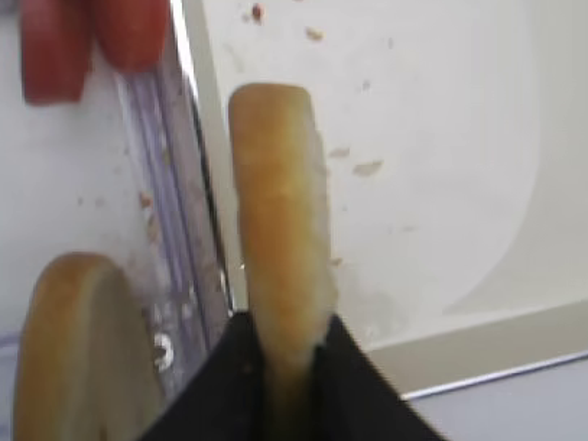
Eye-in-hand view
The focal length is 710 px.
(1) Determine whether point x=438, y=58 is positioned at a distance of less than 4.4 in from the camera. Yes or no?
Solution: No
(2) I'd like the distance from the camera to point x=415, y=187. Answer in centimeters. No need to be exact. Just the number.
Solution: 25
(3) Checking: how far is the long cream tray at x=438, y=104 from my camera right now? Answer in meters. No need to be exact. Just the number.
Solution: 0.25
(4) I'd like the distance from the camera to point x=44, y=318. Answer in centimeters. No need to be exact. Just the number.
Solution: 16
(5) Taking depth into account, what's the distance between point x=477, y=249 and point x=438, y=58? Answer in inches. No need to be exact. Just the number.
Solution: 3
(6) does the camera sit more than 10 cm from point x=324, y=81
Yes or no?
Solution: Yes
